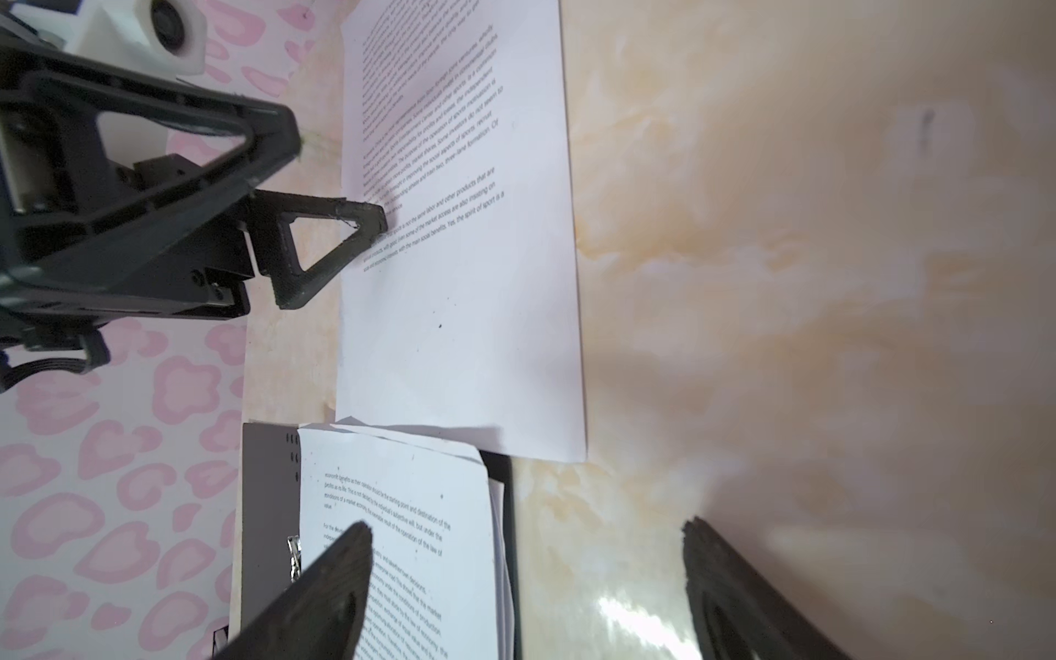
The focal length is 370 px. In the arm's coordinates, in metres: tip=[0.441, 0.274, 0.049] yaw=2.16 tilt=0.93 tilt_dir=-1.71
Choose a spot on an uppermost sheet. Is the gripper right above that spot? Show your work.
Uppermost sheet: pixel (460, 306)
Going straight down, the gripper lands at: (601, 503)
Error right in the image ≈ -0.076 m
Error up in the image ≈ 0.069 m
Image right, in the arm's axes = (cos(yaw), sin(yaw)) = (cos(2.16), sin(2.16)) = (-0.556, 0.831)
Image up, in the arm's axes = (-sin(yaw), cos(yaw)) = (-0.831, -0.556)
Move = error right × image right + error up × image up = -0.076 × (-0.556, 0.831) + 0.069 × (-0.831, -0.556) = (-0.015, -0.102) m
New position = tip + move = (0.441, 0.274) + (-0.015, -0.102) = (0.426, 0.172) m
Length of the move = √((-0.015)² + (-0.102)²) = 0.103 m
Lined up (within 0.02 m)? 0.103 ≥ 0.02, so no
